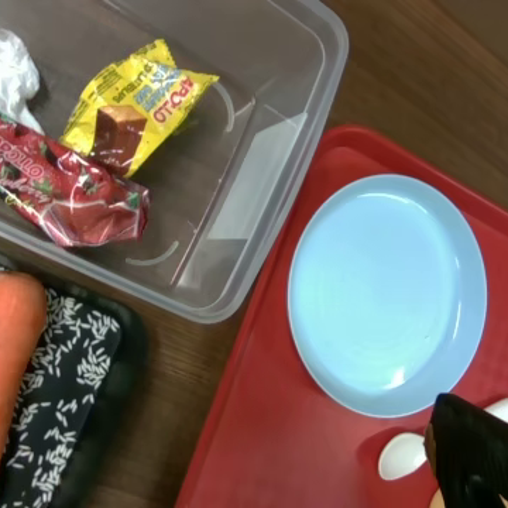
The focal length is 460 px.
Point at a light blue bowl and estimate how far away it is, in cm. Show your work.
Position in the image: (387, 277)
Endpoints: (387, 175), (387, 416)
Apparent span = 416 - 175 = 241 px
Actual span ~ 19.0 cm
Depth = focal length * actual span / apparent span = 460 * 19.0 / 241 = 36.3 cm
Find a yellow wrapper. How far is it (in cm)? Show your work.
Position in the image: (140, 98)
Endpoints: (92, 156), (171, 58)
Apparent span = sqrt((171 - 92)**2 + (156 - 58)**2) = 126 px
Actual span ~ 8.0 cm
Depth = focal length * actual span / apparent span = 460 * 8.0 / 126 = 29.2 cm
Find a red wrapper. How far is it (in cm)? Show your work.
Position in the image: (86, 205)
Endpoints: (33, 222), (71, 149)
Apparent span = sqrt((71 - 33)**2 + (222 - 149)**2) = 82 px
Actual span ~ 4.9 cm
Depth = focal length * actual span / apparent span = 460 * 4.9 / 82 = 27.5 cm
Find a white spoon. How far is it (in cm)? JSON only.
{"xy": [402, 457], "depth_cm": 35.7}
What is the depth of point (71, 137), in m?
0.275
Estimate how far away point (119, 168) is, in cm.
27.3
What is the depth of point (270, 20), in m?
0.261
